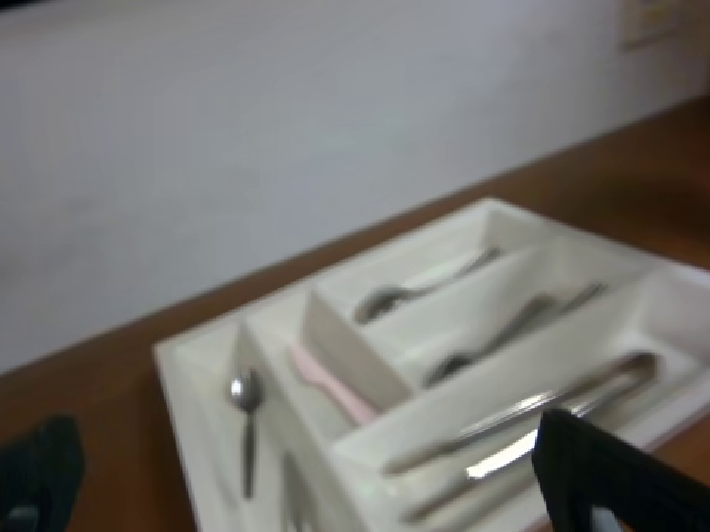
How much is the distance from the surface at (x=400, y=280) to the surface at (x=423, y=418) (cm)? 22.2 cm
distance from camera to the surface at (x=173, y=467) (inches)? 15.6 in
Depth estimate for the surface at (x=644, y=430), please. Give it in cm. 31.2 cm
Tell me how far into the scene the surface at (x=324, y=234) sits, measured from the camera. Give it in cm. 70.1 cm
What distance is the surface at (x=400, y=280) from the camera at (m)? 0.558 m
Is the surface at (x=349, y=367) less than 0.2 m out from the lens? no
